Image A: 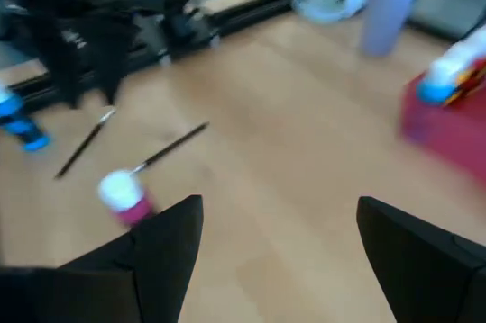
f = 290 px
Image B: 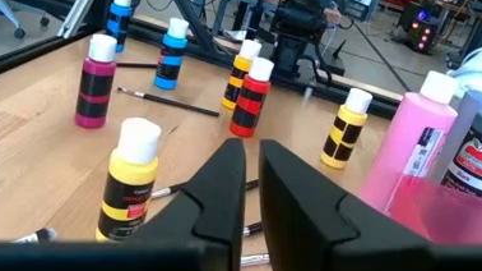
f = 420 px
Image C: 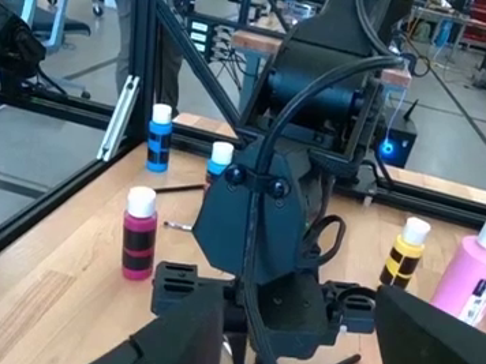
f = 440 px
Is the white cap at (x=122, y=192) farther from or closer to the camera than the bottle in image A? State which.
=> closer
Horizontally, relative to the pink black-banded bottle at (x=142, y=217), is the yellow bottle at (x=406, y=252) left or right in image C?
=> right
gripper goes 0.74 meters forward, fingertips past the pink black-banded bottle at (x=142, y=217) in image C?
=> Yes.
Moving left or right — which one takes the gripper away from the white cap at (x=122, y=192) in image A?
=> right
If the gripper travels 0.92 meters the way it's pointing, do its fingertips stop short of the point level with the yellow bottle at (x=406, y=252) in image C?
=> No.
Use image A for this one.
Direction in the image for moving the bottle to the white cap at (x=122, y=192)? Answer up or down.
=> down
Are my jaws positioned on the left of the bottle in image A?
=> No.
